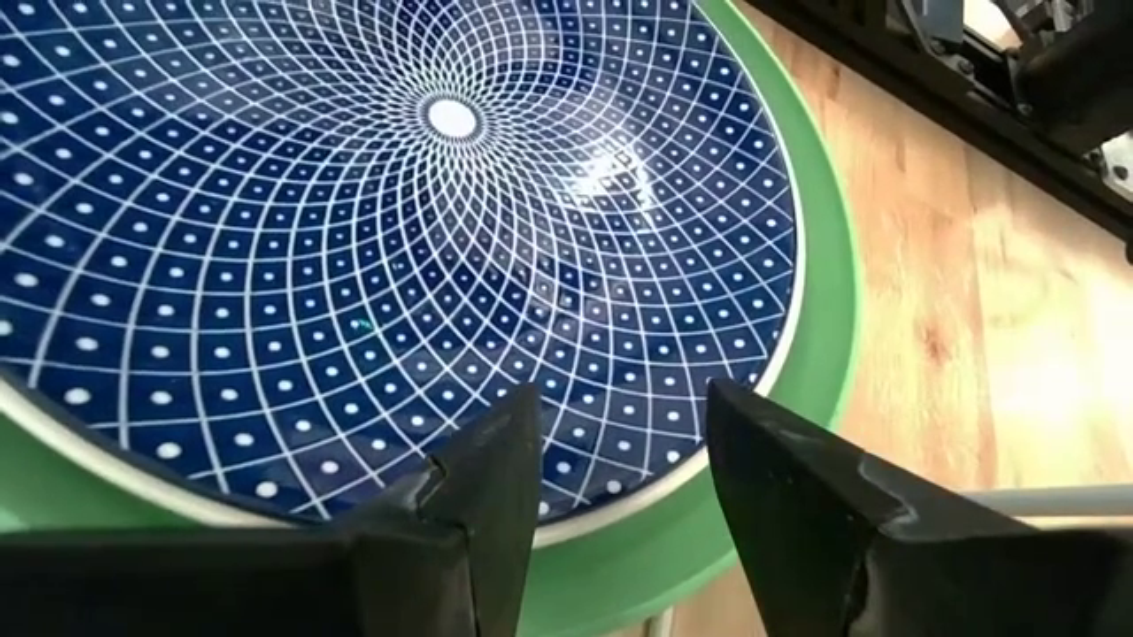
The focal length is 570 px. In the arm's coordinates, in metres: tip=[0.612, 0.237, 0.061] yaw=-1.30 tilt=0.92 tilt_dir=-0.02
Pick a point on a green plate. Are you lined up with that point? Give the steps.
Green plate: at (615, 583)
Where the gripper would land if lowered straight down: (573, 450)
Error right in the picture ~ 0.008 m
Error up in the picture ~ -0.027 m
Picture right, in the arm's axes = (cos(yaw), sin(yaw)) = (cos(-1.30), sin(-1.30)) = (0.267, -0.964)
Picture up, in the arm's axes = (-sin(yaw), cos(yaw)) = (0.964, 0.267)
Move = error right * picture right + error up * picture up = 0.008 * (0.267, -0.964) + (-0.027) * (0.964, 0.267) = (-0.024, -0.015) m
Target = tip + move = (0.612, 0.237) + (-0.024, -0.015) = (0.588, 0.222) m
Distance to move = sqrt((-0.024)**2 + (-0.015)**2) = 0.028 m
Lined up (within 0.02 m)? 0.028 >= 0.02, so no
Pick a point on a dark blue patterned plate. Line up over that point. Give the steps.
Dark blue patterned plate: at (379, 209)
Where the gripper would land if lowered straight down: (573, 450)
Error right in the picture ~ -0.051 m
Error up in the picture ~ 0.059 m
Picture right, in the arm's axes = (cos(yaw), sin(yaw)) = (cos(-1.30), sin(-1.30)) = (0.267, -0.964)
Picture up, in the arm's axes = (-sin(yaw), cos(yaw)) = (0.964, 0.267)
Move = error right * picture right + error up * picture up = -0.051 * (0.267, -0.964) + 0.059 * (0.964, 0.267) = (0.043, 0.065) m
Target = tip + move = (0.612, 0.237) + (0.043, 0.065) = (0.655, 0.302) m
Distance to move = sqrt(0.043**2 + 0.065**2) = 0.078 m
Lined up already (within 0.02 m)? 0.078 >= 0.02, so no
